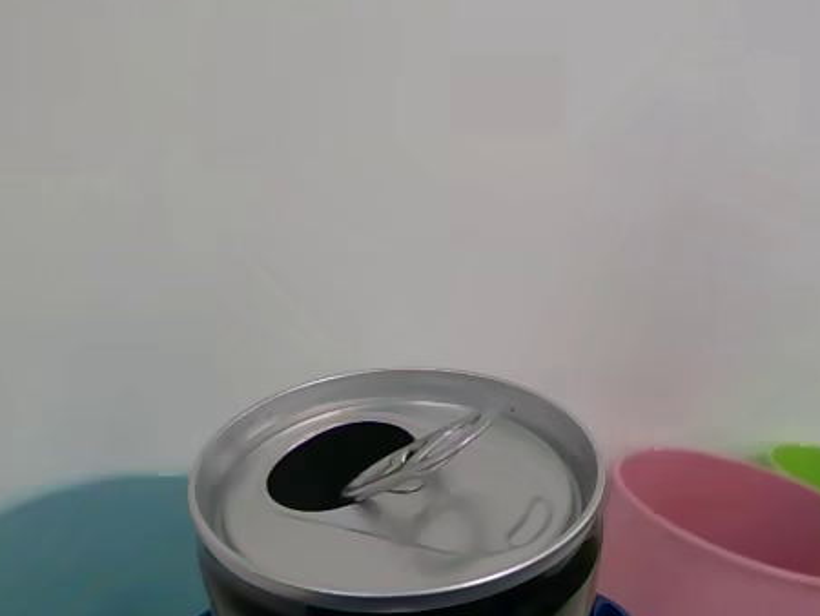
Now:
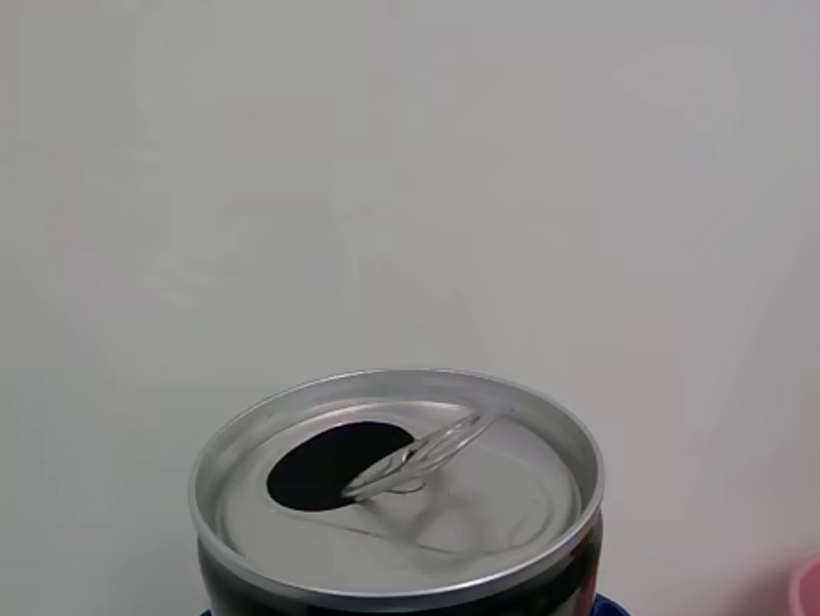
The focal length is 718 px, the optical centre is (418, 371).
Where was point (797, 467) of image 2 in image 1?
[621, 364]
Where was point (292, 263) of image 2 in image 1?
[224, 130]
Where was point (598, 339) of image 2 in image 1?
[456, 228]
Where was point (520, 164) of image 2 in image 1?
[396, 83]
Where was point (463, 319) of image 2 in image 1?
[351, 195]
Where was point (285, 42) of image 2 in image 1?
out of view
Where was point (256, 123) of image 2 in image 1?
[203, 23]
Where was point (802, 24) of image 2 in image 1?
[608, 10]
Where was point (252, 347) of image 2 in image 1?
[190, 190]
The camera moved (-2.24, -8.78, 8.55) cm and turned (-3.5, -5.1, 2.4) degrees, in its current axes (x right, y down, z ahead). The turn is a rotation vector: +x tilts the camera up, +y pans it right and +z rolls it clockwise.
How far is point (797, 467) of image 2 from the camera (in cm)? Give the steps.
In image 1: (621, 364)
Lens distortion: small
Without the rotation = (621, 364) rotated by (3.5, 5.1, -2.4) degrees = (691, 309)
Disparity in y = 309 - 467 = -158 px
Pixels from centre = 309 - 371 = -62 px
Depth = (focal length * move down - pixels from centre * move ahead) / disparity = (718 * (-8.78) - (-62) * 8.55) / (-158) = (-6304.04 - (-530.1)) / (-158) = -5773.94 / (-158) = 36.5 cm
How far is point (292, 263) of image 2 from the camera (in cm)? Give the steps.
In image 1: (224, 130)
Lens distortion: small
Without the rotation = (224, 130) rotated by (3.5, 5.1, -2.4) degrees = (277, 93)
Disparity in y = 93 - 263 = -170 px
Pixels from centre = 93 - 371 = -278 px
Depth = (focal length * move down - pixels from centre * move ahead) / disparity = (718 * (-8.78) - (-278) * 8.55) / (-170) = (-6304.04 - (-2376.9)) / (-170) = -3927.14 / (-170) = 23.1 cm
